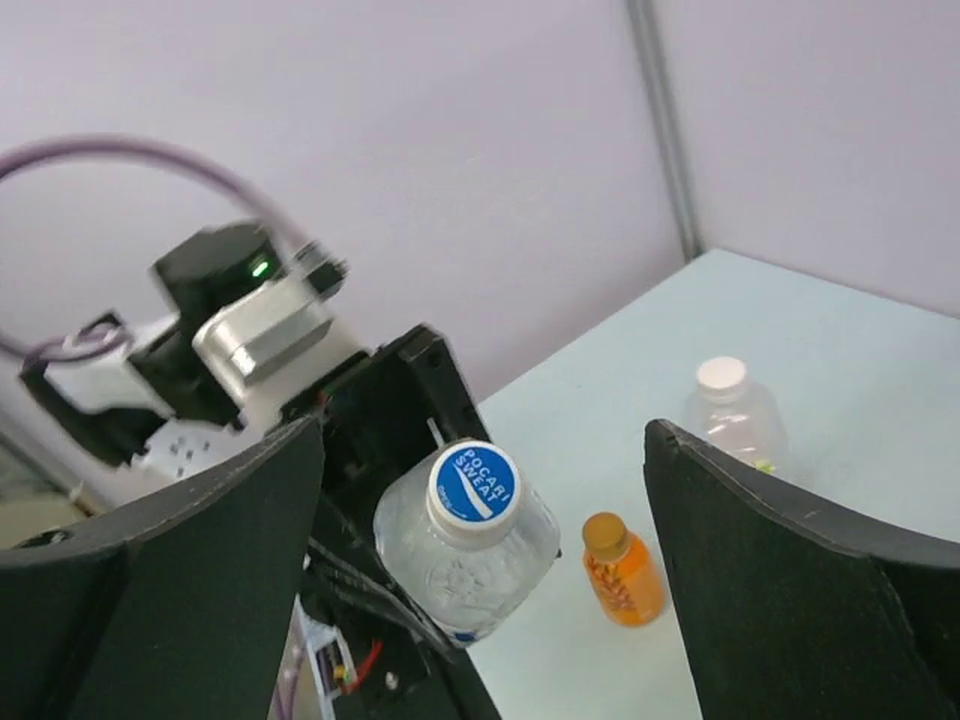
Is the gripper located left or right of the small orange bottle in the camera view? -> Left.
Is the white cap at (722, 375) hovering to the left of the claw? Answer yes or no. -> No.
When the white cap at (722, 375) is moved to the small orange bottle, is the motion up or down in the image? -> Down.
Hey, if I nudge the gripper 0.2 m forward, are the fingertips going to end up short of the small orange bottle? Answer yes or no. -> No.
